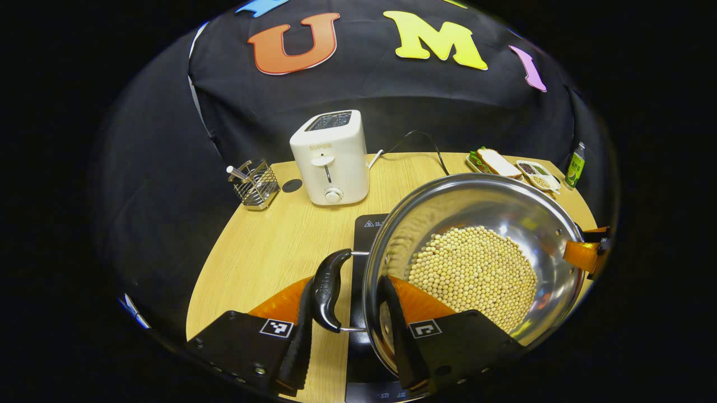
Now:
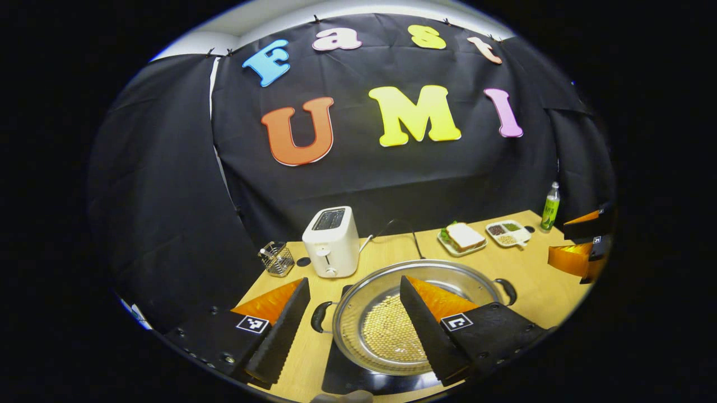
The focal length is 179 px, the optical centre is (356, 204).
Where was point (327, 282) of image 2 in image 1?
[326, 214]
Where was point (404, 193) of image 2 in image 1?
[422, 108]
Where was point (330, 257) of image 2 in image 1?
[333, 169]
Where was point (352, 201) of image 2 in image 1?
[358, 108]
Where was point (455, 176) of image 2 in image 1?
[481, 102]
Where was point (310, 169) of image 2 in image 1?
[304, 75]
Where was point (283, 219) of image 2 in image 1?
[266, 136]
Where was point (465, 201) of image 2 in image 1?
[488, 132]
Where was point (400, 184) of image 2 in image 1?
[419, 97]
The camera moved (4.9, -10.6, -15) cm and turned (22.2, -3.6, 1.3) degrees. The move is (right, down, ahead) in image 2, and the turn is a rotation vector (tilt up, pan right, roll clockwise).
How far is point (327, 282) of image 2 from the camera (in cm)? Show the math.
Same point in image 1: (326, 214)
Lens distortion: too large to triangulate
Depth by eye ≈ 47.2 cm
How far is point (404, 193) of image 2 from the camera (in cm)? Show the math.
Same point in image 1: (422, 108)
Lens distortion: too large to triangulate
Depth by eye ≈ 71.0 cm
